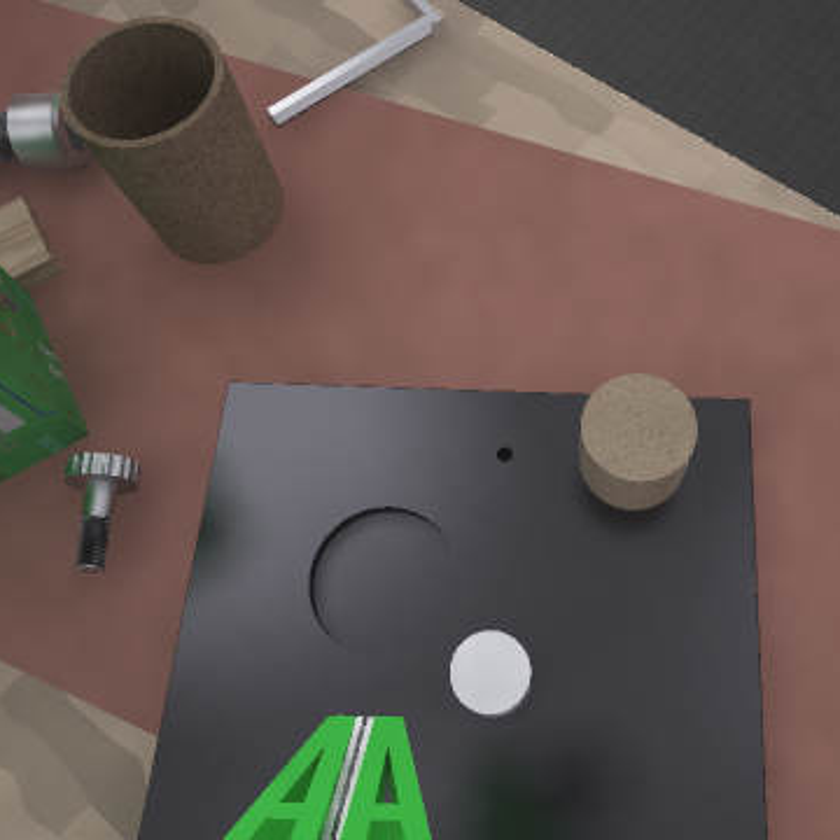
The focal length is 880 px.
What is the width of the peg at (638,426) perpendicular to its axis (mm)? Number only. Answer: 35
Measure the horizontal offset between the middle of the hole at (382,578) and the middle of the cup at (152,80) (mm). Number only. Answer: 172
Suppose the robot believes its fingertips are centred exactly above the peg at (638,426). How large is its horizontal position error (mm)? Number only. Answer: 109
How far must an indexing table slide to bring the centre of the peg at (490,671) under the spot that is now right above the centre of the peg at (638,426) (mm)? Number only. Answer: 84
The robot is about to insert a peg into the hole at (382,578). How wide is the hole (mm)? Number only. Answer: 49
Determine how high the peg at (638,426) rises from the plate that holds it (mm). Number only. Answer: 31
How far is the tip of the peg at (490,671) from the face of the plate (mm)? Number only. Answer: 13
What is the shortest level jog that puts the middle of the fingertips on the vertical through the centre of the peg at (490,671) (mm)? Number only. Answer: 24
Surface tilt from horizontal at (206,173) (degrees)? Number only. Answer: 89
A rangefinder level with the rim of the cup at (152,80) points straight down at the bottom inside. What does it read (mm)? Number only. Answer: 66
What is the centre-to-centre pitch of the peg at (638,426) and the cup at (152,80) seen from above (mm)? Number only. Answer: 197
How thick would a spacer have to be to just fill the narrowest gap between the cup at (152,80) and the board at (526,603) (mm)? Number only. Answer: 57
